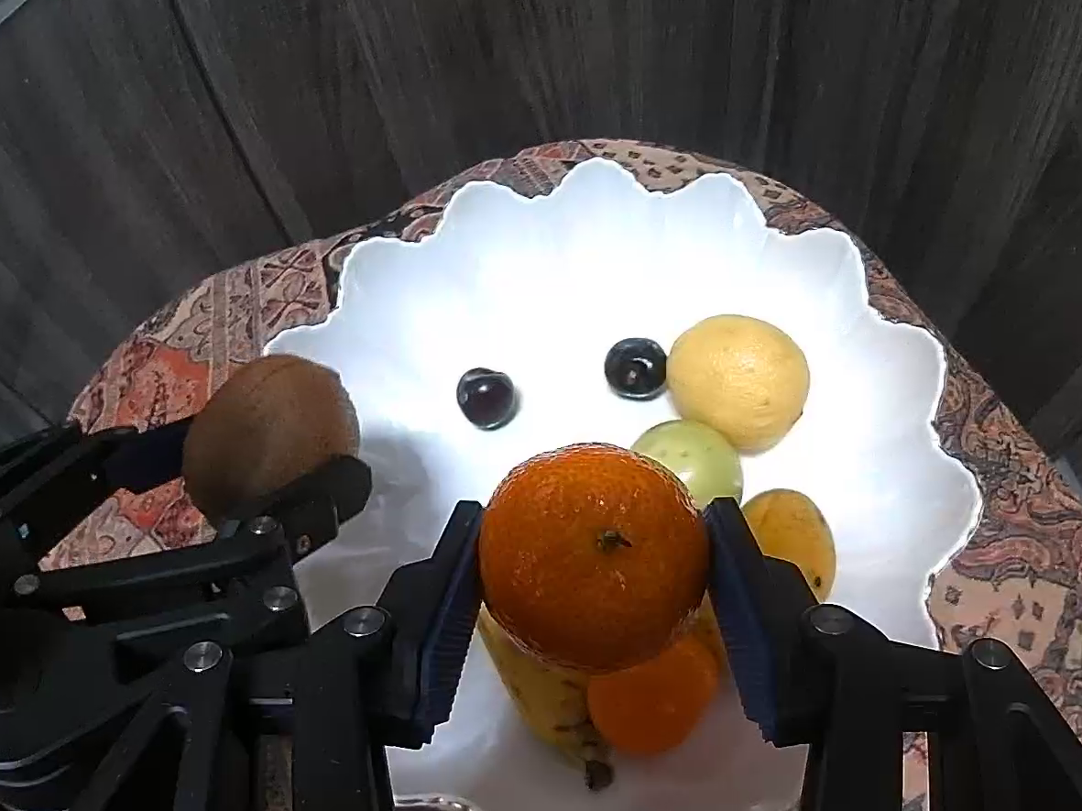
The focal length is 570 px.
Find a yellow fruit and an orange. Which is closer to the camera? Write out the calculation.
Yellow fruit: pixel (736, 376), depth ≈ 21.2 cm
Orange: pixel (594, 545), depth ≈ 9.5 cm
Comparison: 9.5 < 21.2
Closer to the camera: orange
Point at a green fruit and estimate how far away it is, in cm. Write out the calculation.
Pixel: (695, 451)
Edges: (657, 425), (740, 496)
Span in the image = √((740 - 657)² + (496 - 425)²) = 109 px
Physical span ≈ 4.1 cm
Distance from the camera = focal length · physical span / span in the image = 570 · 4.1 / 109 = 21.4 cm
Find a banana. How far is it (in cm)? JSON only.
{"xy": [548, 695], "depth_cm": 16.9}
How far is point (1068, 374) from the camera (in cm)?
24.8
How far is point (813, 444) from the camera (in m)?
0.23
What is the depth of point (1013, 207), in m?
0.26
